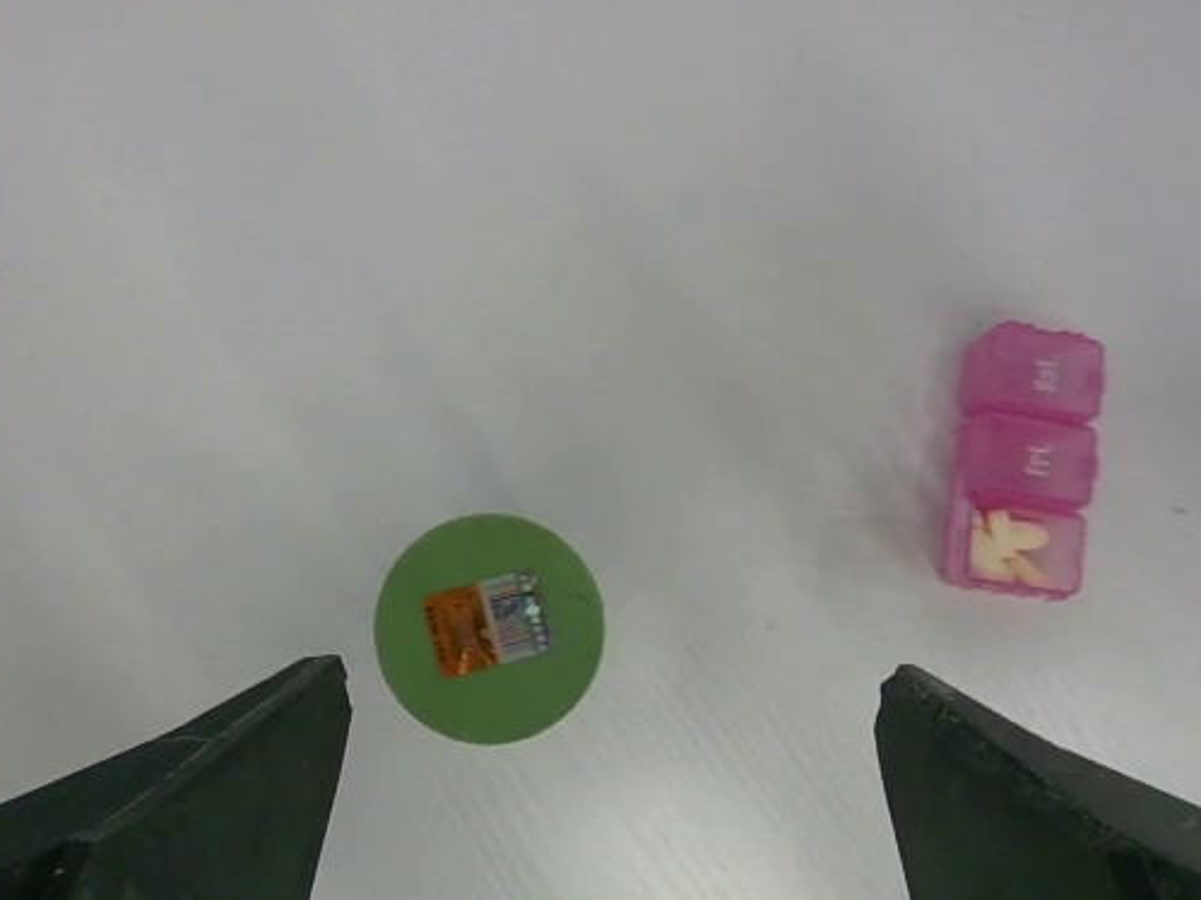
<question>Width of the sticker at (482, 626) greater than 4.2 cm?</question>
<answer>no</answer>
<question>Whats the length of the pink pill box at (1033, 386)
I need it in centimetres.</question>
<answer>8.4 cm</answer>
<question>If I'm looking through this camera, how far away is the sticker at (482, 626)? I need it in centimetres.</question>
<answer>19.9 cm</answer>
<question>Measure the straight-line distance from the sticker at (482, 626) to the pink pill box at (1033, 386). I need it in centimetres.</question>
<answer>20.2 cm</answer>
